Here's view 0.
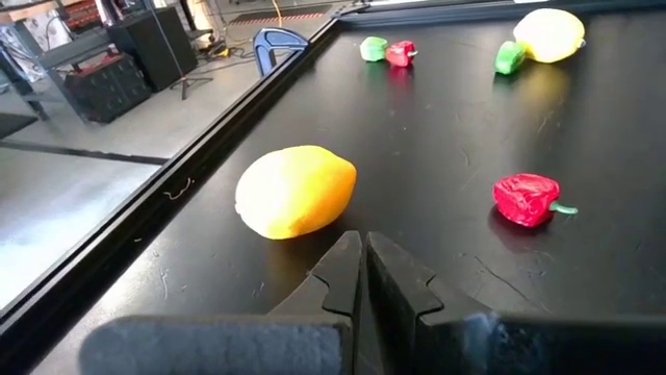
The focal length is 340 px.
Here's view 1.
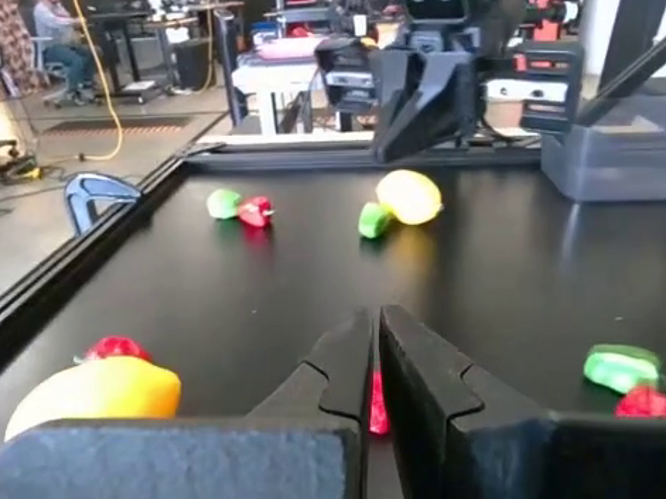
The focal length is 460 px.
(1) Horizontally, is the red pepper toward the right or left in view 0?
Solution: Right.
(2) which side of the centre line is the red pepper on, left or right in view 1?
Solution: Right.
